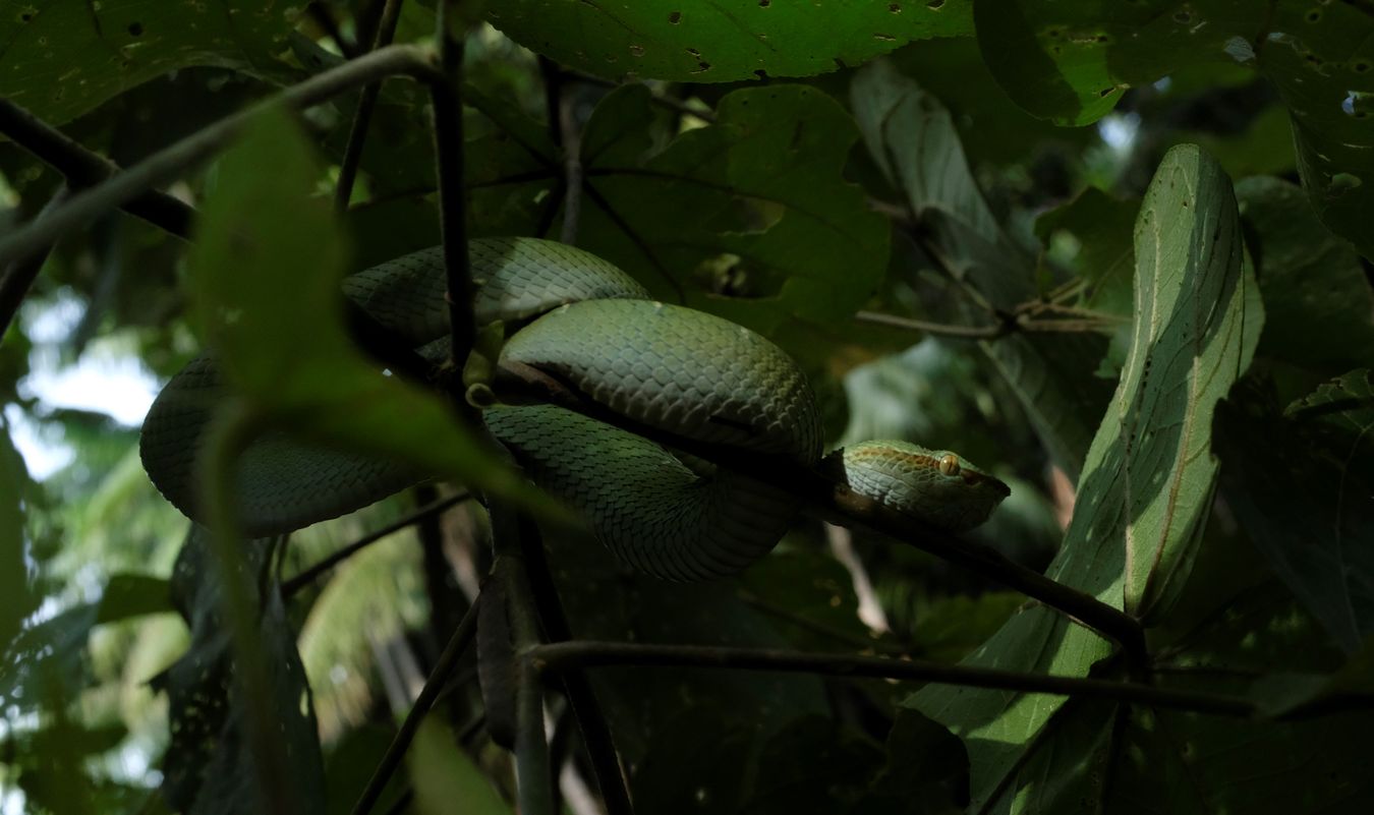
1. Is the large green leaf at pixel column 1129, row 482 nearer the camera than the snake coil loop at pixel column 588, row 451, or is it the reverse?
the large green leaf
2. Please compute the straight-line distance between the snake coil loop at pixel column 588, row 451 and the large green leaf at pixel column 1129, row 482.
about 20 cm
